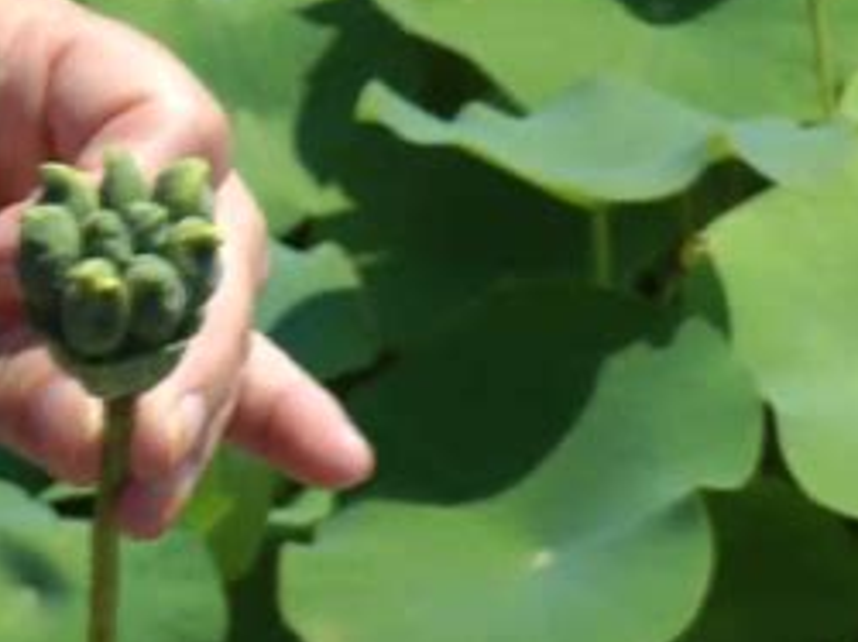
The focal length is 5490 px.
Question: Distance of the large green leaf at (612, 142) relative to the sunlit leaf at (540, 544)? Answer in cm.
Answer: ~26.6 cm

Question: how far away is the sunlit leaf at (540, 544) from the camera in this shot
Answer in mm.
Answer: Maybe 2948 mm.

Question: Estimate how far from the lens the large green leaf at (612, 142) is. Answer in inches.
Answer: 121.7 in from the camera.

